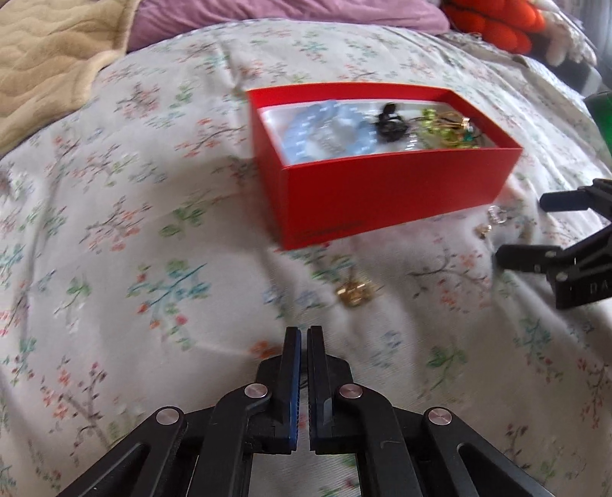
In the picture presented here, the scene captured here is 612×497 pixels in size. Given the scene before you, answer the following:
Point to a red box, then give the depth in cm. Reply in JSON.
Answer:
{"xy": [382, 195], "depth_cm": 14.9}

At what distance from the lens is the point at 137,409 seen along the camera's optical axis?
0.101m

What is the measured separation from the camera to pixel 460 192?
0.551ft

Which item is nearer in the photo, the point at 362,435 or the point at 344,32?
the point at 362,435

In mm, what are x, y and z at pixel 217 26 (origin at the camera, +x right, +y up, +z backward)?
(-159, 416, -358)

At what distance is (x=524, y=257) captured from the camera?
0.137 metres

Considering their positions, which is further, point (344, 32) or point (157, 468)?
point (344, 32)

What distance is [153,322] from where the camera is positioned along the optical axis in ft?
0.416

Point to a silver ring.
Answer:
(496, 215)

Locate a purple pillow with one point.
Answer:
(287, 15)

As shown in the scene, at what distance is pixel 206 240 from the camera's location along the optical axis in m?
0.155

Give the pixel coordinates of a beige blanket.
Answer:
[50, 57]

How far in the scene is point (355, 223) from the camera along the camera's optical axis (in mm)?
160

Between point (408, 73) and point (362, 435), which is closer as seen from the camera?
point (362, 435)

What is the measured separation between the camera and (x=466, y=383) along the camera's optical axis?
11.6 centimetres

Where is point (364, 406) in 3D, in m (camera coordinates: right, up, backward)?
(0.016, -0.042, -0.069)

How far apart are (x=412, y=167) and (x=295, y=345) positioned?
10.9cm

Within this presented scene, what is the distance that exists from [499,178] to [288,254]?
0.166m

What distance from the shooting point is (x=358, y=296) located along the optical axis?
0.474ft

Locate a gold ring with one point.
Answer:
(354,292)

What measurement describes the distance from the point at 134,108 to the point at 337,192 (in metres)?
0.282

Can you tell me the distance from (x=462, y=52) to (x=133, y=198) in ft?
1.989
